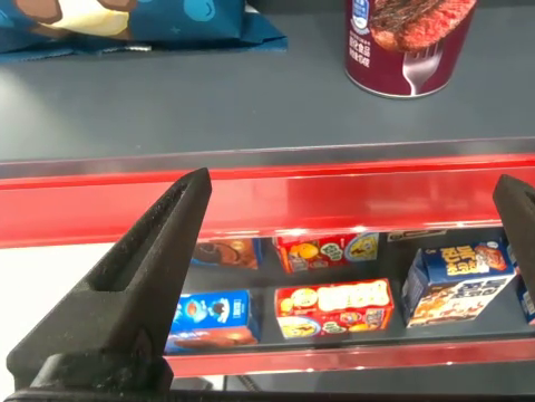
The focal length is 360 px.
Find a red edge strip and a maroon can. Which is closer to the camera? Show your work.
Red edge strip: pixel (363, 357), depth: about 49.7 cm
Maroon can: pixel (406, 32), depth: about 18.0 cm
Depths: 18.0 < 49.7
Closer to the camera: maroon can
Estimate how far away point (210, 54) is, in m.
0.237
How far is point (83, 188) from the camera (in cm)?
19.0
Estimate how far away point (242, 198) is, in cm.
19.7
